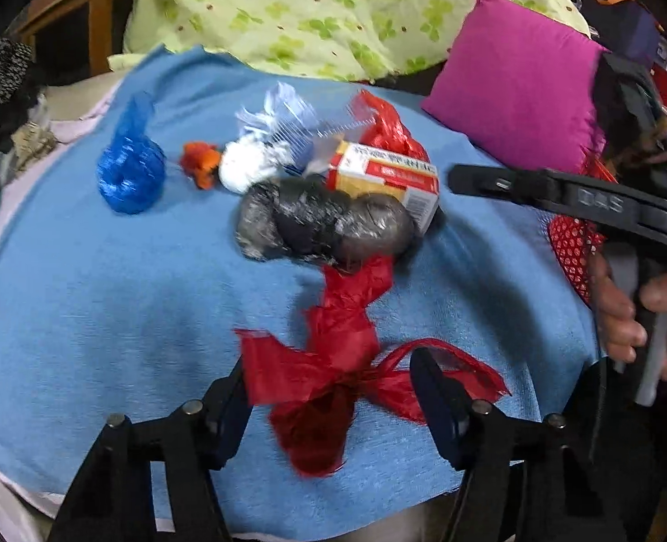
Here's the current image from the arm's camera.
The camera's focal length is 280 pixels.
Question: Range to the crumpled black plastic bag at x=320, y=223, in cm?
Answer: 15.6

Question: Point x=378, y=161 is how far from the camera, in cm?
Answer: 18.4

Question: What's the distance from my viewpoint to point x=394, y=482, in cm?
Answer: 11.8

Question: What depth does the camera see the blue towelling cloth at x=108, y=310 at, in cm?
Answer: 14.1

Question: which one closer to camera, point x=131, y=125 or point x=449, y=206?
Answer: point x=131, y=125

